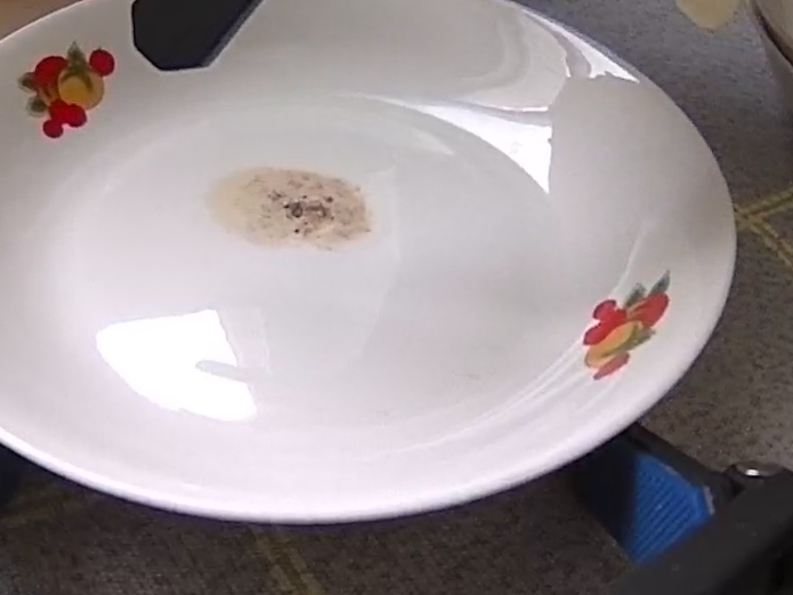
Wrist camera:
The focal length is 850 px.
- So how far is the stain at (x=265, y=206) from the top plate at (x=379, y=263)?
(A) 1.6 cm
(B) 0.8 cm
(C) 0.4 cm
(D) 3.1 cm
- (D) 3.1 cm
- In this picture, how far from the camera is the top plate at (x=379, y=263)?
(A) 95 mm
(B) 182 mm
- (B) 182 mm
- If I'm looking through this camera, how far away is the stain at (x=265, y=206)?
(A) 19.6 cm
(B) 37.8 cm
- (A) 19.6 cm
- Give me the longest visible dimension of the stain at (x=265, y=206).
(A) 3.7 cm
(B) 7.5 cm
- (A) 3.7 cm
